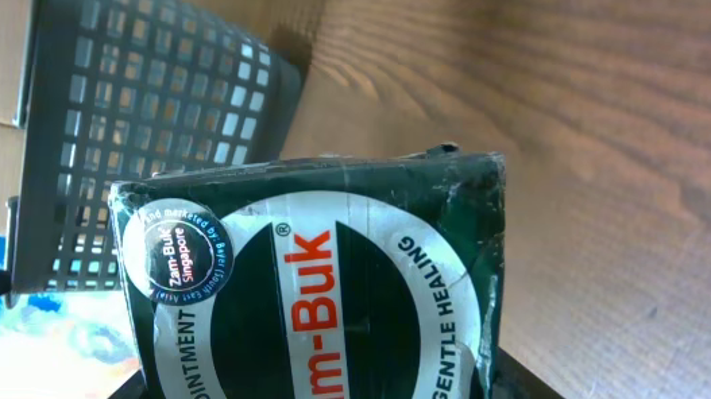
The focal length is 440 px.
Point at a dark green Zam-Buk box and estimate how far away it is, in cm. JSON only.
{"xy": [313, 267], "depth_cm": 6.9}
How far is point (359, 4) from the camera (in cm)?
42.5
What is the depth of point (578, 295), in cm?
19.0
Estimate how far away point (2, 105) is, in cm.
73.5
